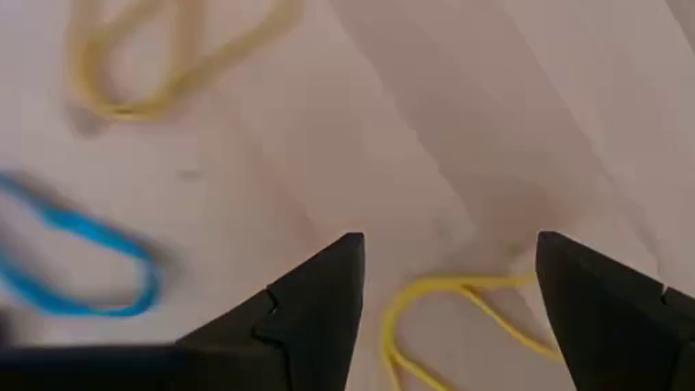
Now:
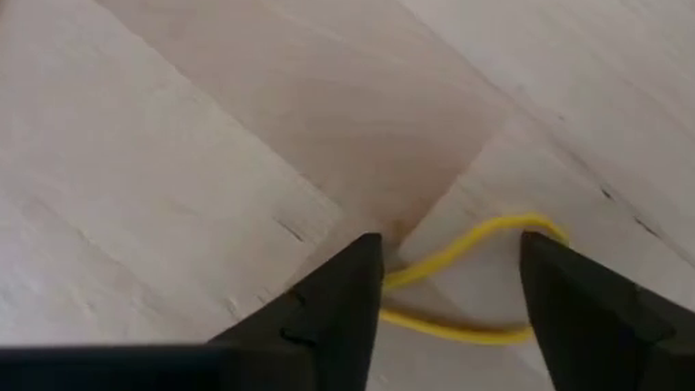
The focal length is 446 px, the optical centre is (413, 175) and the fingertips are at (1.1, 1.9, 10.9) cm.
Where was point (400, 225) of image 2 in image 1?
[516, 248]
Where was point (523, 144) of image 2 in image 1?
[610, 212]
